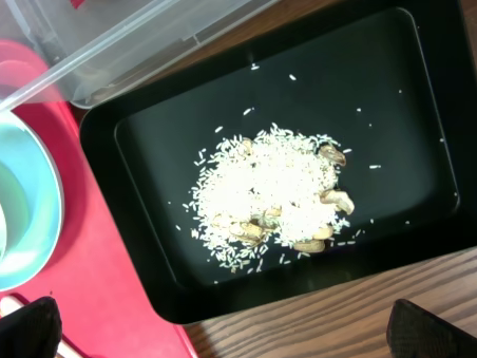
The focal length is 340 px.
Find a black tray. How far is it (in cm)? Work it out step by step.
Pixel: (376, 53)
Endpoints: (260, 36), (330, 286)
Size in pixels = √((330 - 260)² + (286 - 36)²) = 260 px
Actual size ≈ 19.6 cm
Distance from the camera = focal length · actual size / size in pixels = 340 · 19.6 / 260 = 25.6 cm
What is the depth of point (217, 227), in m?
0.295
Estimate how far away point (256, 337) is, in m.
0.319
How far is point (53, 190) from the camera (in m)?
0.305
